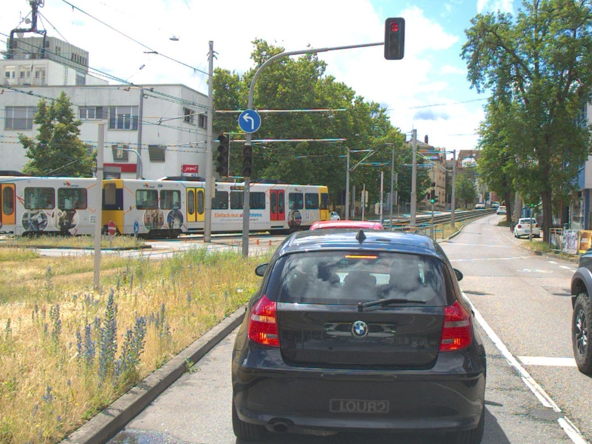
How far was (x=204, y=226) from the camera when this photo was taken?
46.4m

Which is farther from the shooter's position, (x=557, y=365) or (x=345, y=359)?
(x=557, y=365)

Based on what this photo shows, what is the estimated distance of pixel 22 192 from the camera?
39625 millimetres

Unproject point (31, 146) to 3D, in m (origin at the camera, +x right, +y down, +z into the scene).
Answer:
(-22.00, -6.01, 61.72)

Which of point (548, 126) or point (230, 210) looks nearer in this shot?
point (548, 126)

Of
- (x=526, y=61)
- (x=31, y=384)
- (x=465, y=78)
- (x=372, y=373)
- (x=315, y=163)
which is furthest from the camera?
(x=315, y=163)

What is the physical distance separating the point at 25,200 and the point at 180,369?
3558 centimetres

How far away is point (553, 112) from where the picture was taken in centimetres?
3562

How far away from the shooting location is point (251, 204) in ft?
161

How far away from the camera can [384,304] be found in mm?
4410

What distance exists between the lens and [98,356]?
6.13m

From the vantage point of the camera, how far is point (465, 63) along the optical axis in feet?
125

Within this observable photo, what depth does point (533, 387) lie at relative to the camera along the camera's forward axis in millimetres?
6755

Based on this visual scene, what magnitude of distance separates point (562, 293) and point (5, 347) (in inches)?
457

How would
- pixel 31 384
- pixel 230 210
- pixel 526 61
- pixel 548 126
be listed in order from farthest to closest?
pixel 230 210, pixel 526 61, pixel 548 126, pixel 31 384

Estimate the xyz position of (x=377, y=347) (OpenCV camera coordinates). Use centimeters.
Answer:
(49, 72, 433)

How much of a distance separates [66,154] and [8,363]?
188 feet

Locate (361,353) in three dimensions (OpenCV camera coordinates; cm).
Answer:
(40, 76, 438)

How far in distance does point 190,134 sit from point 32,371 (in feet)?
216

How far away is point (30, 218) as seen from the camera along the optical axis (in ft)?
131

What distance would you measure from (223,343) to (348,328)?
4.82m

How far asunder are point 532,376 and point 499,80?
34.9 m

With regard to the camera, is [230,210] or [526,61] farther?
[230,210]
